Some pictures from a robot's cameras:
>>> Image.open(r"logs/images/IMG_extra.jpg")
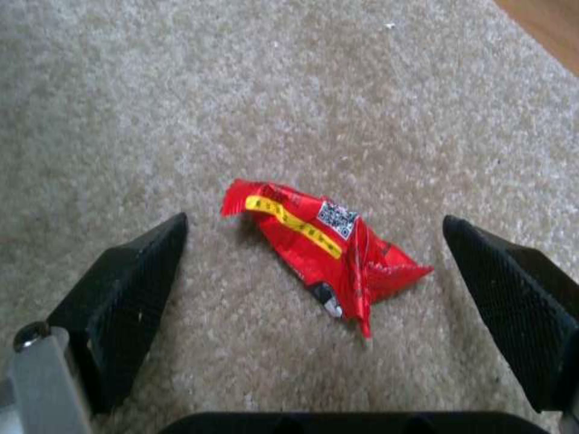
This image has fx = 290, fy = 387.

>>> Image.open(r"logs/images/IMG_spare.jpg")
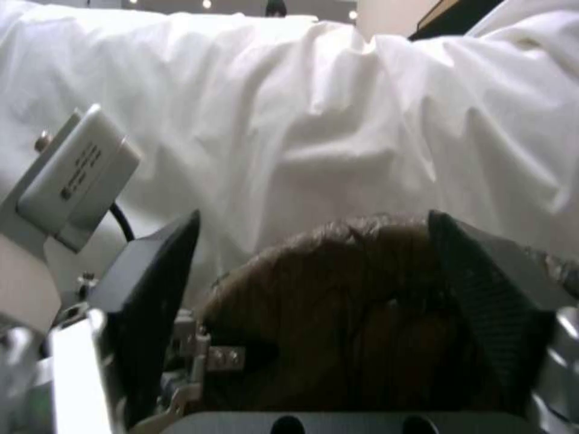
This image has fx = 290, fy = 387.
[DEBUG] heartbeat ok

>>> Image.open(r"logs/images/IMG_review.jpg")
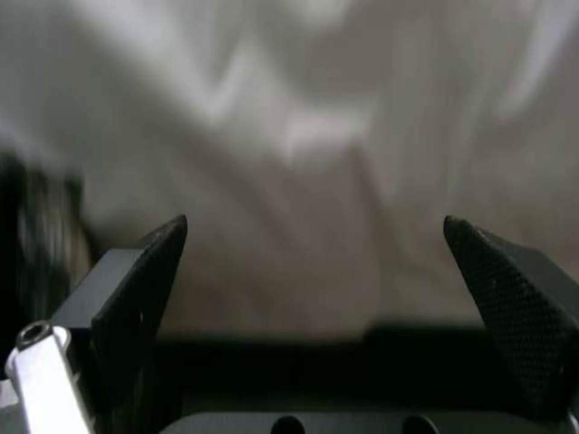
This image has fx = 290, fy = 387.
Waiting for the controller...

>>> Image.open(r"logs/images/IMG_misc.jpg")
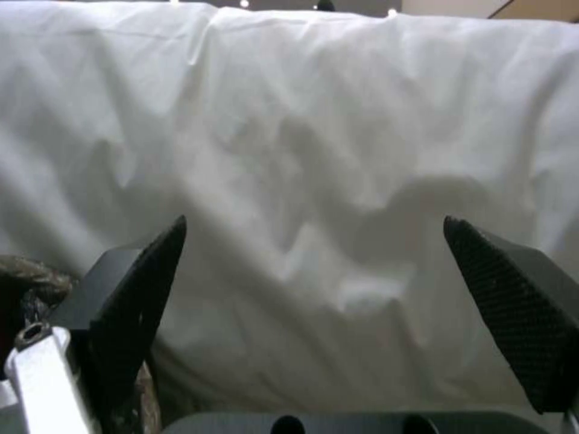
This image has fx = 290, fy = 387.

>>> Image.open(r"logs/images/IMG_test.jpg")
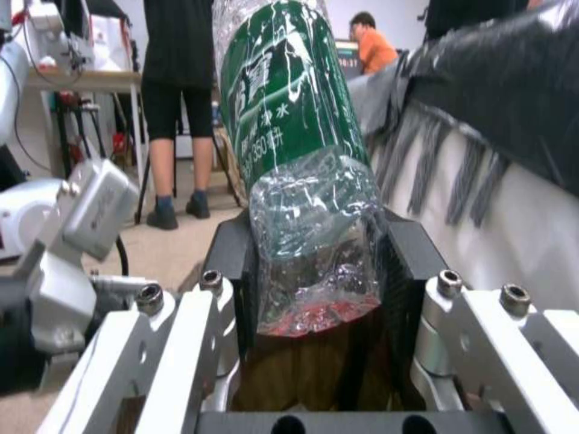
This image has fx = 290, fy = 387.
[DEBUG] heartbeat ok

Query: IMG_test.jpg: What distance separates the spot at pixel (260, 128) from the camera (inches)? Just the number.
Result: 4.8
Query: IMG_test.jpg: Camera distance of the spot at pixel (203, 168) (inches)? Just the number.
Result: 64.5
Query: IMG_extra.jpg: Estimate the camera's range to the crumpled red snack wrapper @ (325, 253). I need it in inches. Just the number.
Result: 4.3
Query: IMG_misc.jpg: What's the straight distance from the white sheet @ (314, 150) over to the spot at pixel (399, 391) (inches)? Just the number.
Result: 6.0
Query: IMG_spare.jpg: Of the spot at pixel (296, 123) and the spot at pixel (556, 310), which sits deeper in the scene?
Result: spot at pixel (296, 123)
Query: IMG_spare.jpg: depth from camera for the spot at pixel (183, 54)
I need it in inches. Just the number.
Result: 12.0
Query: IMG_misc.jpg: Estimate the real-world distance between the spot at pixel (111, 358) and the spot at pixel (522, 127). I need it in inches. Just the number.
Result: 10.3
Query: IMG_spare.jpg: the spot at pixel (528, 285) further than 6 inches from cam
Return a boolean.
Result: False
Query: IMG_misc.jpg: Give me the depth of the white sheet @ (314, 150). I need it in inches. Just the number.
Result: 8.8
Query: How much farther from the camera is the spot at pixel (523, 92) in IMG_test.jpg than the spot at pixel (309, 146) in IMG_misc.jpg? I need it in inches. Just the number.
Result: 1.5
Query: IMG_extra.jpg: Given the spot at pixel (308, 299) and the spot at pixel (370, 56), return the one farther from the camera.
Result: spot at pixel (370, 56)
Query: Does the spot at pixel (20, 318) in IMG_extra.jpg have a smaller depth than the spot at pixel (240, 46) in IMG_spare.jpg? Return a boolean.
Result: True
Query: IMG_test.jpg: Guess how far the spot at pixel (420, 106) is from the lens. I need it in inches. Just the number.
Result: 15.3
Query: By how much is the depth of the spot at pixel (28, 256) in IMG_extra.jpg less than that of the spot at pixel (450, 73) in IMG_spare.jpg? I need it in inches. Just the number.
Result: 7.0
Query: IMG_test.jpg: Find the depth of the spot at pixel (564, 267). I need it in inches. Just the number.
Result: 9.1
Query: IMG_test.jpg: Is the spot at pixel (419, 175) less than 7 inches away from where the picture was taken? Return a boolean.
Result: False
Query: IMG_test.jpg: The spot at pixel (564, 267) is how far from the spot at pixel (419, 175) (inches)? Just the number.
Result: 6.7
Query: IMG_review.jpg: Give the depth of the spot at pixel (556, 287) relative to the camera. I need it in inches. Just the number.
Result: 3.0
